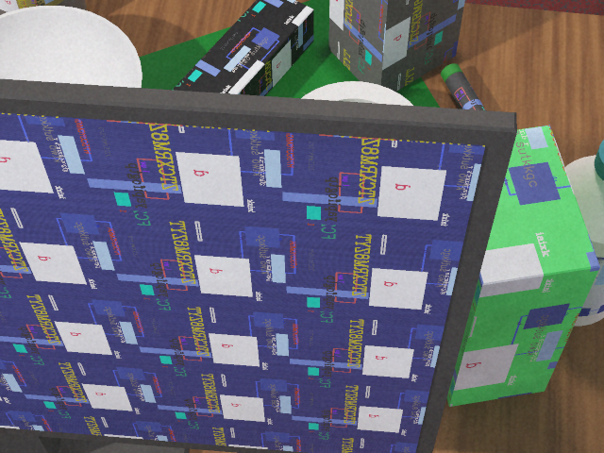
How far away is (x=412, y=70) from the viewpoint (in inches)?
34.16

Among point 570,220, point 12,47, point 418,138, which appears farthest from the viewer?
point 12,47

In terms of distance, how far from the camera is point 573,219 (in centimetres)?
61.4

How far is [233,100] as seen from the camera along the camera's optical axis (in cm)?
36.0

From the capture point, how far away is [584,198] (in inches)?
26.39

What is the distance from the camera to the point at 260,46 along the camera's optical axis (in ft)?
2.794

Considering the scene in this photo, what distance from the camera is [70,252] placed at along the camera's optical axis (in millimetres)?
446

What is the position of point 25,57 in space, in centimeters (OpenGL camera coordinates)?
(-21.7, 13.3, -87.4)

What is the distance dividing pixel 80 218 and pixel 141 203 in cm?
2.9

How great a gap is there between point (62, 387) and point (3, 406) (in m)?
0.051

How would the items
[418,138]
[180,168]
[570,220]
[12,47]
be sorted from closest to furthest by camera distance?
[418,138], [180,168], [570,220], [12,47]

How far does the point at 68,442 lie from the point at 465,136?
446mm

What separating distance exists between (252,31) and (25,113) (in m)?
0.507

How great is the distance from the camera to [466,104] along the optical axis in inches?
33.58

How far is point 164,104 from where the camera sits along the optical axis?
359 mm

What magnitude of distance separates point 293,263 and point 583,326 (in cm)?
39.1

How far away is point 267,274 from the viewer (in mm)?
447

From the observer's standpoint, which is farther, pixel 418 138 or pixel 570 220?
pixel 570 220

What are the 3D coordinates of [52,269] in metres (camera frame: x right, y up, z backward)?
(-0.103, -0.018, -0.460)

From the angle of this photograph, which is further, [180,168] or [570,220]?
[570,220]

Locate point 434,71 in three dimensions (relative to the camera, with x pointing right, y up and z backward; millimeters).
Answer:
(106, 124, -888)

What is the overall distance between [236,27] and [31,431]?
0.370m
